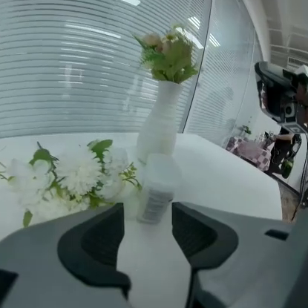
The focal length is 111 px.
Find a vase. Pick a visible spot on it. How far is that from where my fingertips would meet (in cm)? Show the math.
Where the fingertips would meet: pixel (157, 202), depth ≈ 11.0 cm
Vase: pixel (160, 122), depth ≈ 24.6 cm
Forward = object depth − fingertip depth = 24.6 − 11.0 = 13.6 cm
Right of the fingertips ≈ 1.6 cm
Down from the fingertips ≈ -11.9 cm
Total distance = √(forward² + right² + down²) = √(13.6² + 1.6² + (-11.9)²) = 18.1 cm
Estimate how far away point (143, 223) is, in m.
0.17
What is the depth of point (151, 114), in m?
0.26
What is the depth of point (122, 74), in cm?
38.5
